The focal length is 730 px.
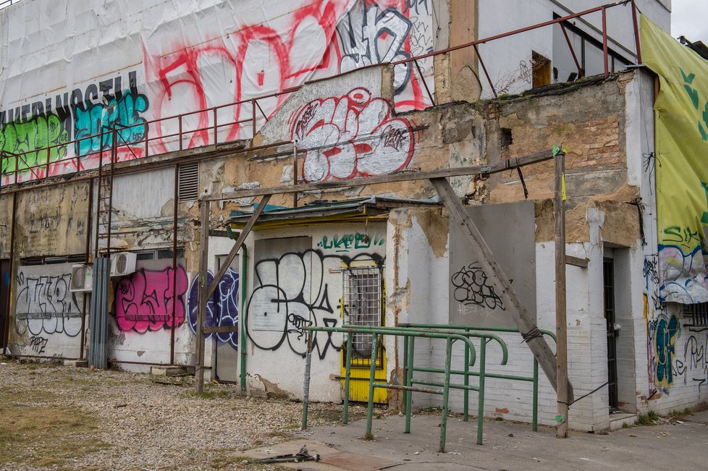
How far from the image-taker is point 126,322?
15656 millimetres

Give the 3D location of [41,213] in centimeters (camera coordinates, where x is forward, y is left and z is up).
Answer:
(1766, 757, 54)

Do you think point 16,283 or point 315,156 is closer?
point 315,156

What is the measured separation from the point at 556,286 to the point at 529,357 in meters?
1.56

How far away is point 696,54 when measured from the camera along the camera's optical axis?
474 inches

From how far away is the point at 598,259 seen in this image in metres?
8.77

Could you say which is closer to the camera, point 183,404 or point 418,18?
point 183,404

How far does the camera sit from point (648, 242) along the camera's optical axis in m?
9.91

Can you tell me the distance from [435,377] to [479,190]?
302 centimetres

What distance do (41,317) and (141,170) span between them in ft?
15.2

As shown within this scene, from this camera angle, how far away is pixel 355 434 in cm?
799

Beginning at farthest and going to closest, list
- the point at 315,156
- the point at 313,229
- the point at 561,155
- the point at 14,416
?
the point at 315,156
the point at 313,229
the point at 14,416
the point at 561,155

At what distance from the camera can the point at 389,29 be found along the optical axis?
1428cm

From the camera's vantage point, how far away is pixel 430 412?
9609 millimetres

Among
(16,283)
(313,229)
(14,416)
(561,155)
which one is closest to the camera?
(561,155)

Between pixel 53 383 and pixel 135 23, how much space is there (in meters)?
11.1

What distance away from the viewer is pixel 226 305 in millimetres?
13820

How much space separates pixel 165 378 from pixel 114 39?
10877 millimetres

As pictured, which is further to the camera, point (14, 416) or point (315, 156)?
point (315, 156)

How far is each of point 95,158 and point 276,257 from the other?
1083 centimetres

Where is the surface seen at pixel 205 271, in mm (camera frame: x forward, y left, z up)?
(10867, 2218, -540)

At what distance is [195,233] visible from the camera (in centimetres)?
1456

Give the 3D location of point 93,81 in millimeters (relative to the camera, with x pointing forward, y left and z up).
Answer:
(20734, 7403, 4386)
